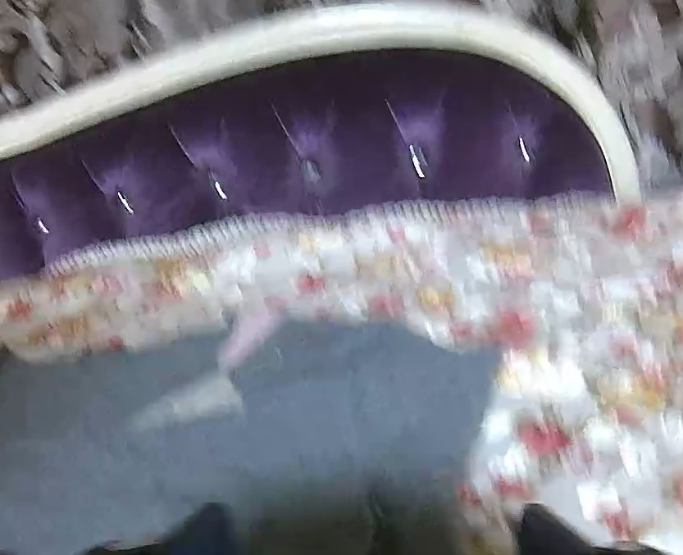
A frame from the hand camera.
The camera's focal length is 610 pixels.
Please report the distance between the lens and point (507, 425). Give it in m. Roughly is fine. Answer in a sentence. -> In this image, the depth of point (507, 425) is roughly 0.24 meters.
Who's closer to the camera, point (143, 185) or point (230, 440)? Answer in a sentence. -> Between point (143, 185) and point (230, 440), the one that comes first in depth is point (230, 440).
I want to know how far point (107, 6) is from the camera. Give it in m. Roughly is fine. Answer in a sentence. -> In this image, the depth of point (107, 6) is roughly 0.53 meters.
At what distance from the camera does point (131, 532) appear? Give it in m. Roughly is fine. Answer in a sentence. -> In camera coordinates, point (131, 532) has a depth of 0.20 meters.
How far away does point (392, 395) sit from the point where this was shot? Give it in m. Roughly is fine. Answer in a sentence. -> The depth of point (392, 395) is 0.25 meters.
